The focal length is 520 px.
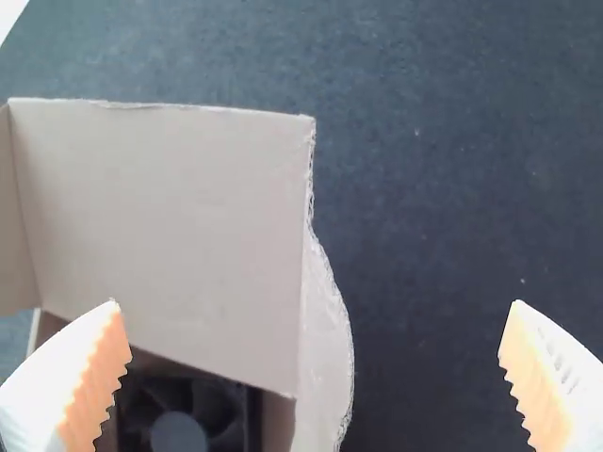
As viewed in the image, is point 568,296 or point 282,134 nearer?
point 282,134

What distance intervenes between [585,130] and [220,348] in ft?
0.94

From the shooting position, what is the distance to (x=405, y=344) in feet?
1.02

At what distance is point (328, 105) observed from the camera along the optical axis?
1.192 ft

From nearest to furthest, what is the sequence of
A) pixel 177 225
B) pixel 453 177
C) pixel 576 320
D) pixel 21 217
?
pixel 177 225 → pixel 21 217 → pixel 576 320 → pixel 453 177

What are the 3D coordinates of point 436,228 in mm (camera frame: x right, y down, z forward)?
(82, -6, 326)

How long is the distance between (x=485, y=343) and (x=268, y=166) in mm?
195

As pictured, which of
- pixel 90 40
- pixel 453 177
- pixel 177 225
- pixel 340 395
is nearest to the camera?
pixel 340 395

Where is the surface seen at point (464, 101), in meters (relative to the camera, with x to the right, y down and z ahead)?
(0.111, -0.097, 0.343)

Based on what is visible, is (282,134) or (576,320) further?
(576,320)

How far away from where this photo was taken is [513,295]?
0.999 ft

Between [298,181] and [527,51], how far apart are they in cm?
26.7

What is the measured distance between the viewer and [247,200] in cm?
19.1

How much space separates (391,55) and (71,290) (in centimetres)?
27.6

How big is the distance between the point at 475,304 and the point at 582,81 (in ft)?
0.64

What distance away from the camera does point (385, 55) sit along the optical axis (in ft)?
1.20

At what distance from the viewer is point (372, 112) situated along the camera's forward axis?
355 mm

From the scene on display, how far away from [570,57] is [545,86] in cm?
4.1

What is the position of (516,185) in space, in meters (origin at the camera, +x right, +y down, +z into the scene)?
(0.139, -0.035, 0.321)

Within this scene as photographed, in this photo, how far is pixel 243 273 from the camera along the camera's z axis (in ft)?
0.67

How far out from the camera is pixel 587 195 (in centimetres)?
30.8

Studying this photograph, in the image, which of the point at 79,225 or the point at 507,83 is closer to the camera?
the point at 79,225

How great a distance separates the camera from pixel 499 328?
0.990 feet
